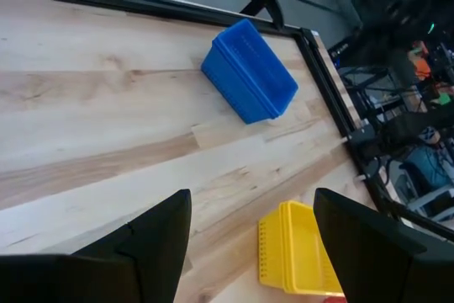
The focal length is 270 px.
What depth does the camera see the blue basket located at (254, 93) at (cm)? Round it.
about 41 centimeters
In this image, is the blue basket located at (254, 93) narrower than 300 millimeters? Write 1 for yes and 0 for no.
1
